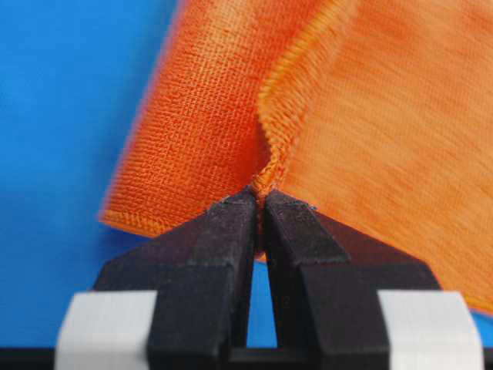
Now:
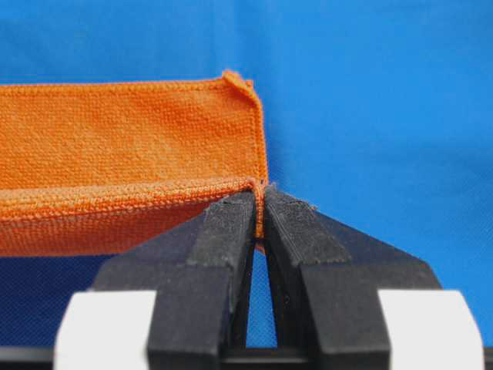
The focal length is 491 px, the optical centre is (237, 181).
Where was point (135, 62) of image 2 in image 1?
out of view
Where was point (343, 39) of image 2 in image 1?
out of view
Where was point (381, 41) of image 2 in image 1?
out of view
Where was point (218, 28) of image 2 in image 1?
out of view
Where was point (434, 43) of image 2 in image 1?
out of view
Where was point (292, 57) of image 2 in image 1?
out of view
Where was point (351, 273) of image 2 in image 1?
on the gripper
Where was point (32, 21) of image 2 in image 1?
out of view
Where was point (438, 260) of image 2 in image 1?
out of view
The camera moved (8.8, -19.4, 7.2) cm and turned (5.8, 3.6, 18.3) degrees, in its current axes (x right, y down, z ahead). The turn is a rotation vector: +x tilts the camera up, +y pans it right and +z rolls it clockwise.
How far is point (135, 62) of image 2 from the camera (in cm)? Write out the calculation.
Same point in image 1: out of view, so can't triangulate
Depth ≈ 25.5 cm
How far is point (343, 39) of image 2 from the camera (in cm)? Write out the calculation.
Same point in image 1: out of view, so can't triangulate
Depth ≈ 27.2 cm
